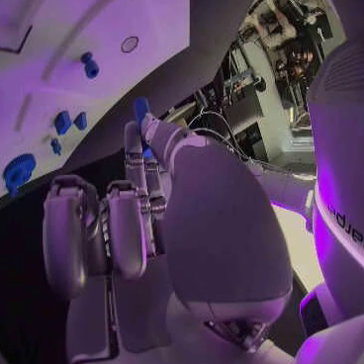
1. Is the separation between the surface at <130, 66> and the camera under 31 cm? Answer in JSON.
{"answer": true}
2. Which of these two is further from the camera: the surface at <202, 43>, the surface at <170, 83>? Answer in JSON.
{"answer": "surface at <170, 83>"}
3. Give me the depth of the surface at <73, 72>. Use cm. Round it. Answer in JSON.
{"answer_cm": 9}
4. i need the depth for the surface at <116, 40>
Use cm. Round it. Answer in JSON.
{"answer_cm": 9}
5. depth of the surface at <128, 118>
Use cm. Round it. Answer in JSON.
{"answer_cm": 35}
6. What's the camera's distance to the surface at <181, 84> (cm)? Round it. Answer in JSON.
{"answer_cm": 38}
